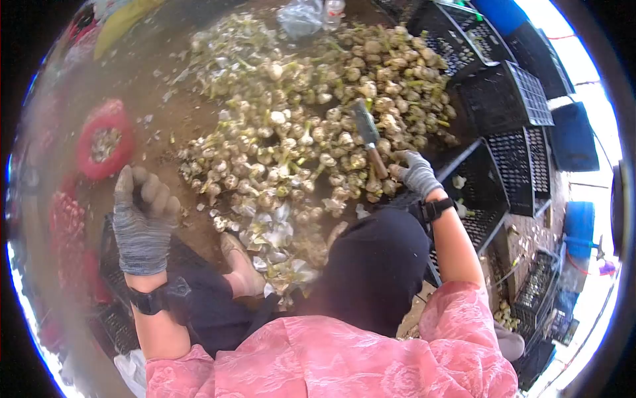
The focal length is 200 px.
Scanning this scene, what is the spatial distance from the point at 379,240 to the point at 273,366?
0.23 m

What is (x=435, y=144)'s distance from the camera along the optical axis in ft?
2.16

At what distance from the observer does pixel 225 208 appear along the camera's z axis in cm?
61.1

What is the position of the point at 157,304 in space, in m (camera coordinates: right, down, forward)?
(-0.197, 0.117, 0.176)

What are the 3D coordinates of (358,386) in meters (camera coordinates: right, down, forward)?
(0.045, 0.189, 0.154)

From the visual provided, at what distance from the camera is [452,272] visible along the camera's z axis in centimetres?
28.5

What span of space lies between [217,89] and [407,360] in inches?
32.55

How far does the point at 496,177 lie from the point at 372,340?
0.69 meters

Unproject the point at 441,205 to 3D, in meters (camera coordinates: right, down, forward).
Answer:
(0.227, -0.007, 0.322)

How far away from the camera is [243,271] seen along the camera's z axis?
540 mm

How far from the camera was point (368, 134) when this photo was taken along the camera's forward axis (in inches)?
21.31

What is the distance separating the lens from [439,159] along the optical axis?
0.66 m

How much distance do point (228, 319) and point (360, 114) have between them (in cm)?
59.8

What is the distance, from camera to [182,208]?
587mm

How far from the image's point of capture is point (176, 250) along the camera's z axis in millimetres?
553

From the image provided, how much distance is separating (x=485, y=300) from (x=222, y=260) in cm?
71.2

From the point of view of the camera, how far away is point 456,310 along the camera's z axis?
223 millimetres
